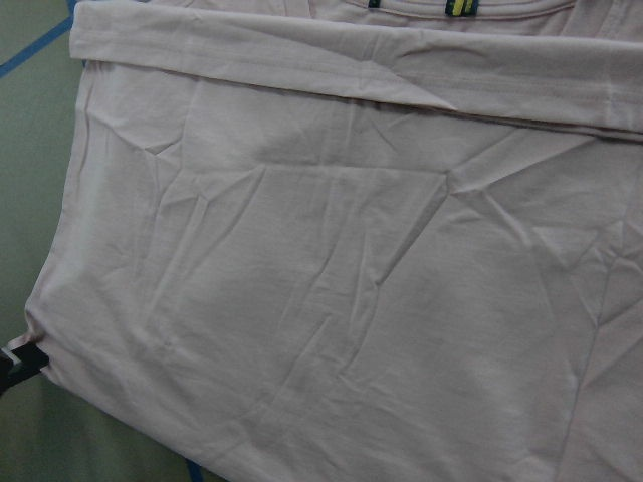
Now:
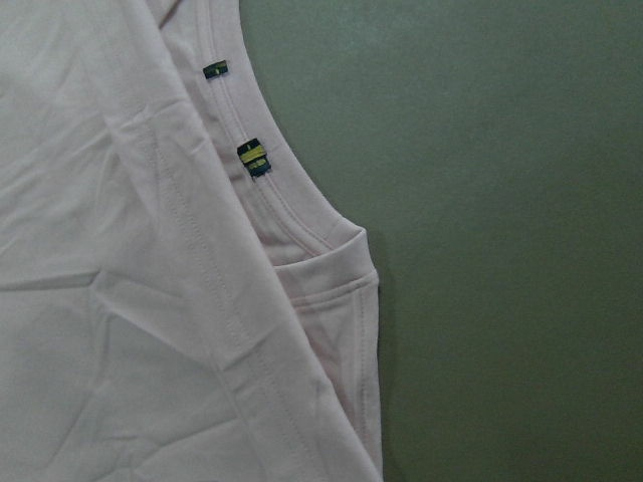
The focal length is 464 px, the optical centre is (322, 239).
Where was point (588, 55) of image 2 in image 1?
out of view
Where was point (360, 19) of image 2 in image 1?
out of view
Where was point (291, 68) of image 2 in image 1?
out of view
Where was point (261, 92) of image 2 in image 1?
out of view
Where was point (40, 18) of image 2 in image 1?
out of view
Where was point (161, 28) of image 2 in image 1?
out of view
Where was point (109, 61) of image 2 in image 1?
out of view
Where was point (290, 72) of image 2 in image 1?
out of view
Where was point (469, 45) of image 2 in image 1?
out of view
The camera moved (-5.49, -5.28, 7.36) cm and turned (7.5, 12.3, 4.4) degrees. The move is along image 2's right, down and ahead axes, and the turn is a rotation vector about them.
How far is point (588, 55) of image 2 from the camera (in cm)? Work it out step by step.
Same point in image 1: out of view, so can't triangulate
Depth ≈ 20.6 cm
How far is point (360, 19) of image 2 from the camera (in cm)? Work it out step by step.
Same point in image 1: out of view, so can't triangulate
Depth ≈ 22.6 cm
